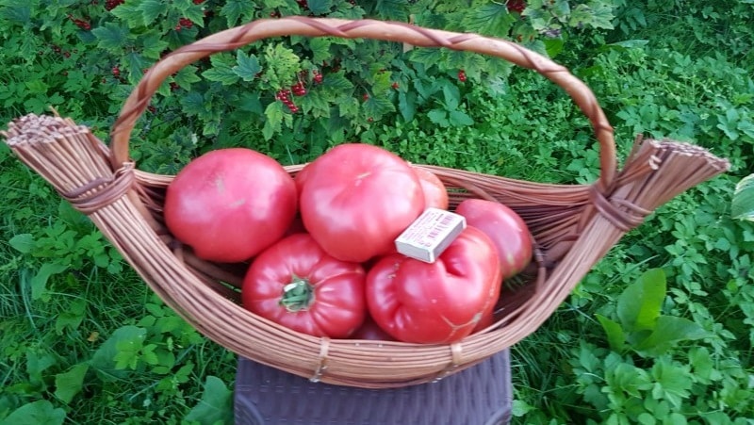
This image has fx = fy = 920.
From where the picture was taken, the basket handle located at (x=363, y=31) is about 0.674 m away.
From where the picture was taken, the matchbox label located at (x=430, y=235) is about 0.681 m away.
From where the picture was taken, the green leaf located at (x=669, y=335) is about 0.962 m away.
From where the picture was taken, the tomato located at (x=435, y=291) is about 0.674 m away.
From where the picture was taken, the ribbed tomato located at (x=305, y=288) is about 0.718 m away.
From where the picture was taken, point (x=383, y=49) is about 1.080 m away.
